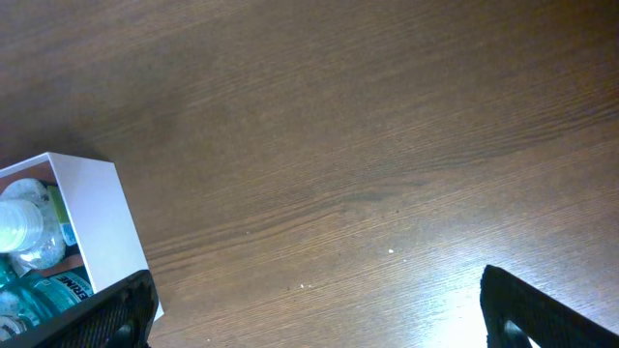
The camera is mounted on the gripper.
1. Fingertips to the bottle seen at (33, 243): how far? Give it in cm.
28.0
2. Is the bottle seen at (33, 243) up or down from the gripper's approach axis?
down
